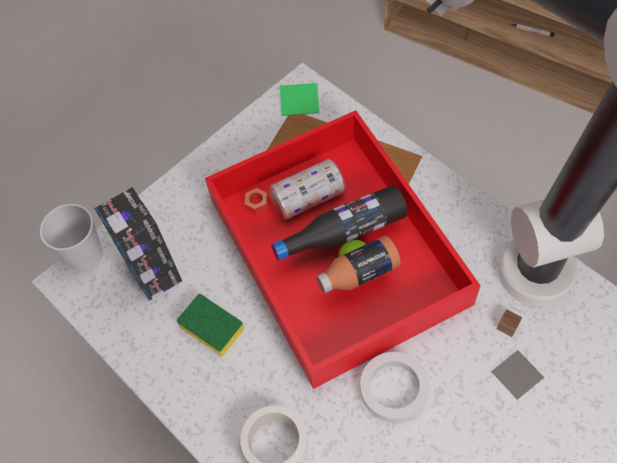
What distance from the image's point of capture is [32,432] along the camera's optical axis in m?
2.021

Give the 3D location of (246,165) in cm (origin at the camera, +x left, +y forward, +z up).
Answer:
(10.9, 132.8, 11.5)

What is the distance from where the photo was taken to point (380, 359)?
1190 millimetres

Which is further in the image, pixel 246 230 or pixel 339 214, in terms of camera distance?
pixel 246 230

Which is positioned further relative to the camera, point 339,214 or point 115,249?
point 115,249

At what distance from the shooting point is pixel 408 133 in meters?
2.437

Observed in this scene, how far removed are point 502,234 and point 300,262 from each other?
1.159 ft

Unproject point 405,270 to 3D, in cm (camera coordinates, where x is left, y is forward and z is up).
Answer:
(-16.4, 128.6, -6.6)

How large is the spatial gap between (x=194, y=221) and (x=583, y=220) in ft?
2.181

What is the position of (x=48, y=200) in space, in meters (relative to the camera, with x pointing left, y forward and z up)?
(0.816, 2.385, 0.098)

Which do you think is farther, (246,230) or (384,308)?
(246,230)

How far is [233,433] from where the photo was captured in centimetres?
116.9

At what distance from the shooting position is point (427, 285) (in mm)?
1270

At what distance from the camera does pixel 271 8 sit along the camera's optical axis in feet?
9.004

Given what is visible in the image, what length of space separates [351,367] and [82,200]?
1445mm

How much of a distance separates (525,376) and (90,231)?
0.734 meters

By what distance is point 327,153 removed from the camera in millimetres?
1414

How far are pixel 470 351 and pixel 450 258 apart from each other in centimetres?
15.1

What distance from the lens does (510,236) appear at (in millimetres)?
1312

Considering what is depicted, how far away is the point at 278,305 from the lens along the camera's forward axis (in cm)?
118.8

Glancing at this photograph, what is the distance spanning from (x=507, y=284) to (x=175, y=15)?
6.308 ft
